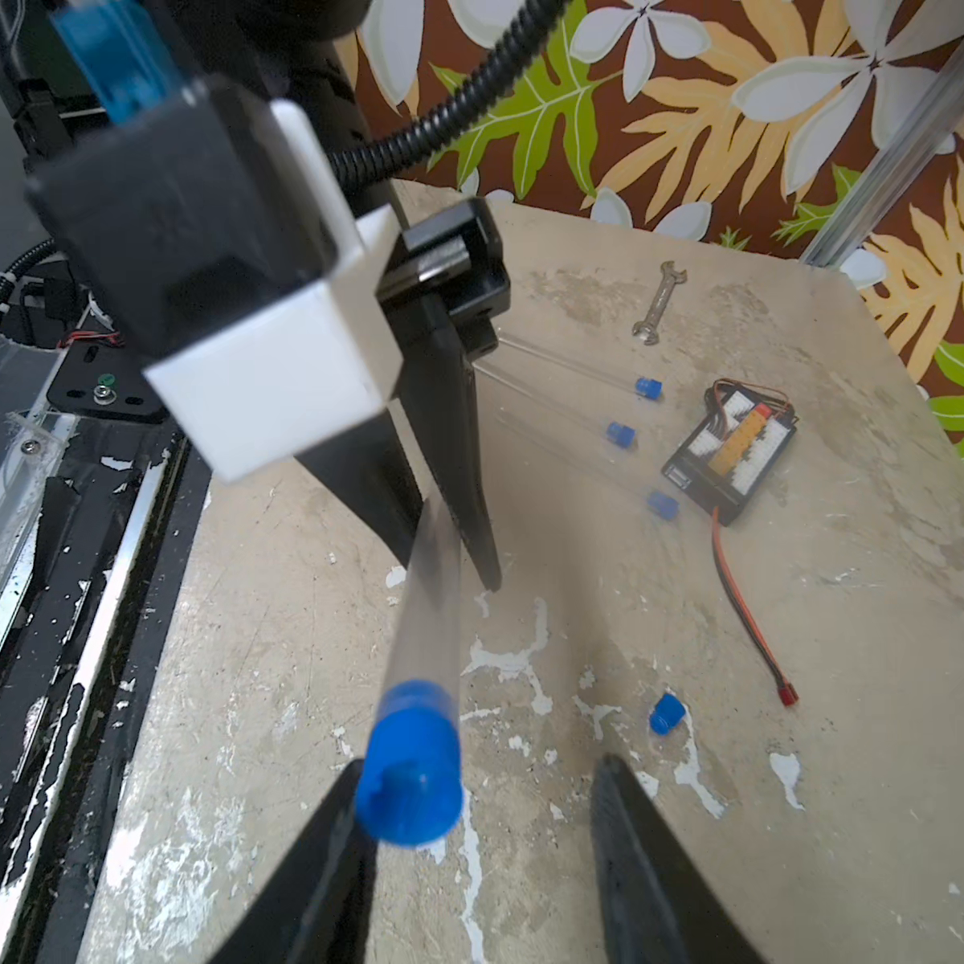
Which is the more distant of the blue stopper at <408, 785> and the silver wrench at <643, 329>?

the silver wrench

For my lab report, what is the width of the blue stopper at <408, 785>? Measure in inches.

0.6 in

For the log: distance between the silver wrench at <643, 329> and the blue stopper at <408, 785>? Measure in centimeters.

53.3 cm

